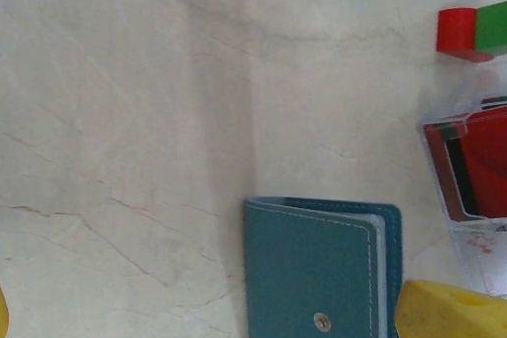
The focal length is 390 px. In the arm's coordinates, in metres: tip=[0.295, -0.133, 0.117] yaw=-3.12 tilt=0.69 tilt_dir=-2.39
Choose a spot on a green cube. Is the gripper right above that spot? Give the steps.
Green cube: at (502, 25)
Where the gripper would land: (85, 232)
Offset right in the image ≈ 0.286 m
Offset up in the image ≈ 0.125 m
Image right, in the arm's axes = (cos(yaw), sin(yaw)) = (cos(-3.12), sin(-3.12)) = (-1.000, -0.022)
Image up, in the arm's axes = (-sin(yaw), cos(yaw)) = (0.022, -1.000)
Move = offset right × image right + offset up × image up = 0.286 × (-1.000, -0.022) + 0.125 × (0.022, -1.000) = (-0.283, -0.131) m
New position = tip + move = (0.295, -0.133) + (-0.283, -0.131) = (0.012, -0.264) m
Length of the move = √((-0.283)² + (-0.131)²) = 0.312 m
Lined up (within 0.02 m)? 0.312 ≥ 0.02, so no
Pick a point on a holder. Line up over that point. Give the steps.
Holder: at (318, 309)
Where the gripper would land: (85, 232)
Offset right in the image ≈ 0.092 m
Offset up in the image ≈ -0.038 m
Image right, in the arm's axes = (cos(yaw), sin(yaw)) = (cos(-3.12), sin(-3.12)) = (-1.000, -0.022)
Image up, in the arm's axes = (-sin(yaw), cos(yaw)) = (0.022, -1.000)
Move = offset right × image right + offset up × image up = 0.092 × (-1.000, -0.022) + (-0.038) × (0.022, -1.000) = (-0.093, 0.036) m
New position = tip + move = (0.295, -0.133) + (-0.093, 0.036) = (0.202, -0.097) m
Length of the move = √((-0.093)² + 0.036²) = 0.100 m
Lined up to begin with (within 0.02 m)? 0.100 ≥ 0.02, so no
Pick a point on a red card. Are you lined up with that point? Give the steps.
Red card: at (491, 167)
Where the gripper would land: (85, 232)
Offset right in the image ≈ 0.283 m
Offset up in the image ≈ 0.023 m
Image right, in the arm's axes = (cos(yaw), sin(yaw)) = (cos(-3.12), sin(-3.12)) = (-1.000, -0.022)
Image up, in the arm's axes = (-sin(yaw), cos(yaw)) = (0.022, -1.000)
Move = offset right × image right + offset up × image up = 0.283 × (-1.000, -0.022) + 0.023 × (0.022, -1.000) = (-0.282, -0.029) m
New position = tip + move = (0.295, -0.133) + (-0.282, -0.029) = (0.013, -0.162) m
Length of the move = √((-0.282)² + (-0.029)²) = 0.283 m
Lined up (within 0.02 m)? 0.283 ≥ 0.02, so no
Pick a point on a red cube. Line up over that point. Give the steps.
Red cube: at (458, 29)
Where the gripper would land: (85, 232)
Offset right in the image ≈ 0.278 m
Offset up in the image ≈ 0.128 m
Image right, in the arm's axes = (cos(yaw), sin(yaw)) = (cos(-3.12), sin(-3.12)) = (-1.000, -0.022)
Image up, in the arm's axes = (-sin(yaw), cos(yaw)) = (0.022, -1.000)
Move = offset right × image right + offset up × image up = 0.278 × (-1.000, -0.022) + 0.128 × (0.022, -1.000) = (-0.275, -0.134) m
New position = tip + move = (0.295, -0.133) + (-0.275, -0.134) = (0.020, -0.267) m
Length of the move = √((-0.275)² + (-0.134)²) = 0.306 m
Lined up to begin with (within 0.02 m)? 0.306 ≥ 0.02, so no
